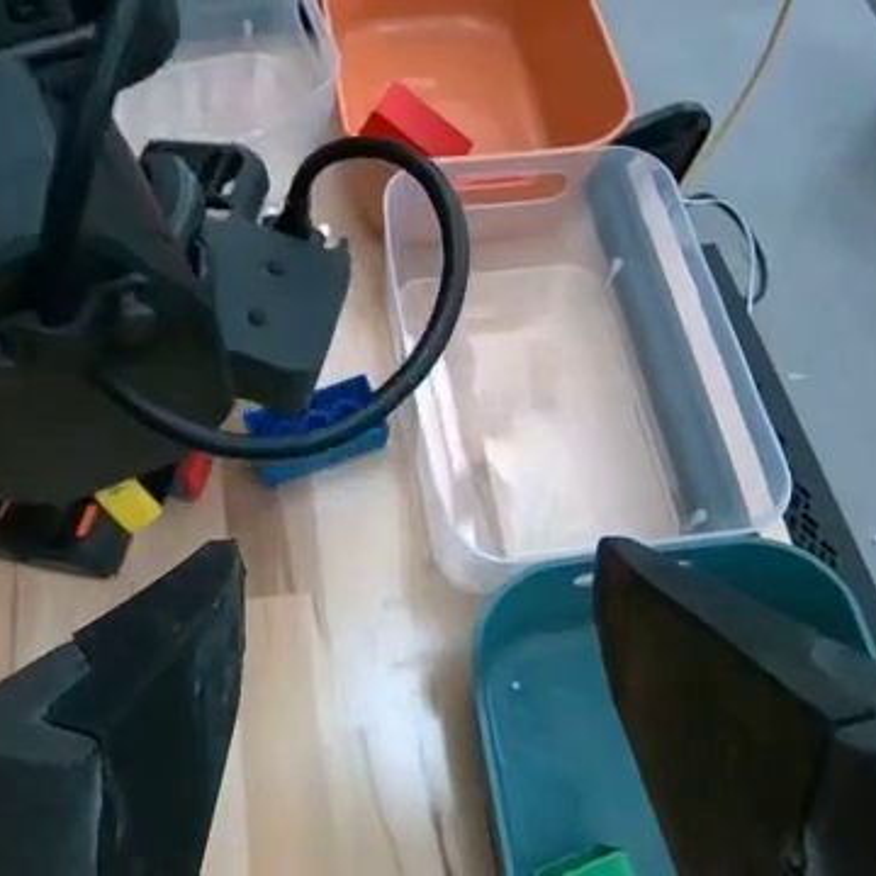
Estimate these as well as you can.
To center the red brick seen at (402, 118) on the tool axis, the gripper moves 1.1 inches right and 2.8 inches up.
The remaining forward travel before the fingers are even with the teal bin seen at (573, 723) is 7.3 inches.
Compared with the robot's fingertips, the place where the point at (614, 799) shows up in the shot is lower.
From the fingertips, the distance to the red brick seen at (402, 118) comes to 16.5 inches.
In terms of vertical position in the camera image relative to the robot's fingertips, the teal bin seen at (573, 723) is further down.
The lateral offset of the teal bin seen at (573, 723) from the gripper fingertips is 3.6 inches right.
